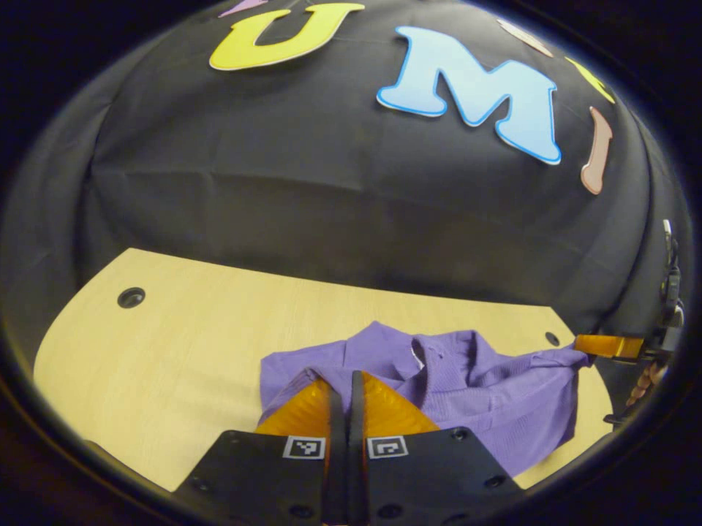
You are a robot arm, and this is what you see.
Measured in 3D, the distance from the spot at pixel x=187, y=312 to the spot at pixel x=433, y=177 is 499 mm.
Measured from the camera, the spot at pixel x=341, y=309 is 384 mm away.
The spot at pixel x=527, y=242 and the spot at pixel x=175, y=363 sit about 723 mm from each other.
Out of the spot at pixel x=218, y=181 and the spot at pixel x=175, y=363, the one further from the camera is the spot at pixel x=218, y=181.
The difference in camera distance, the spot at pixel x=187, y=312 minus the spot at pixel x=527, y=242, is -157 mm.
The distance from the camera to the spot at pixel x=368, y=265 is 484 mm.
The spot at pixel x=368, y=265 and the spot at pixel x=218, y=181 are 373 mm apart.
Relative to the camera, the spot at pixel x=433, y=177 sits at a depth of 393 mm.
